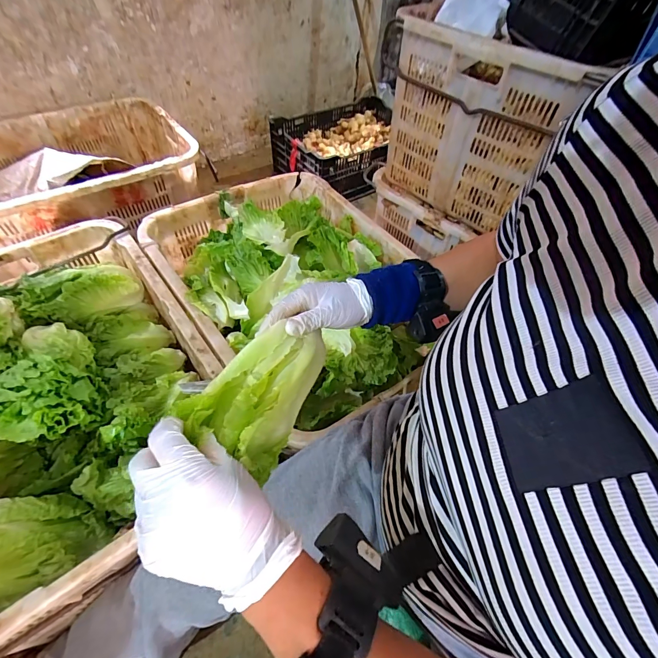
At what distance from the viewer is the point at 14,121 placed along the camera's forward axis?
1014 millimetres

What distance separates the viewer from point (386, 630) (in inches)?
9.80

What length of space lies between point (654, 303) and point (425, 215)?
799mm

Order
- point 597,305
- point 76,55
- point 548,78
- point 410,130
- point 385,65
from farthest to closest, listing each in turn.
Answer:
point 385,65 → point 76,55 → point 410,130 → point 548,78 → point 597,305

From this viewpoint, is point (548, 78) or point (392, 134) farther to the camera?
point (392, 134)

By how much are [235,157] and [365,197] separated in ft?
2.170

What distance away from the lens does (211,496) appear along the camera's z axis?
8.66 inches

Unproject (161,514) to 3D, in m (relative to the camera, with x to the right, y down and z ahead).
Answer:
(-0.104, 0.115, 0.215)

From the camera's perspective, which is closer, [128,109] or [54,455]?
[54,455]

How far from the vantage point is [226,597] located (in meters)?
0.226

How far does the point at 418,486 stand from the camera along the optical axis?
0.335m

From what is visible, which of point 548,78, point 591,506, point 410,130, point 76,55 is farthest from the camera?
point 76,55

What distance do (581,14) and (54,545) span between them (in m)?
1.229

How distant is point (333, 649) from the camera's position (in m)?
0.205

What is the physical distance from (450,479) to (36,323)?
754 millimetres

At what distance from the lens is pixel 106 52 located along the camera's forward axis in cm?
111.8

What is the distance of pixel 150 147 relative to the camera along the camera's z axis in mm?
1266

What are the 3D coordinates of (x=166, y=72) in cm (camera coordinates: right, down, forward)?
(-59.1, -93.6, 126.5)

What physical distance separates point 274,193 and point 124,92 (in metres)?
0.763

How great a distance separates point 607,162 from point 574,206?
27 mm

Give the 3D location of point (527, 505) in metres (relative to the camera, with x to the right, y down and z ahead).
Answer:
(0.111, 0.099, 0.195)

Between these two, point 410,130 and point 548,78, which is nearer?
point 548,78

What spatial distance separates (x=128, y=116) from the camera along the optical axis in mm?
1175
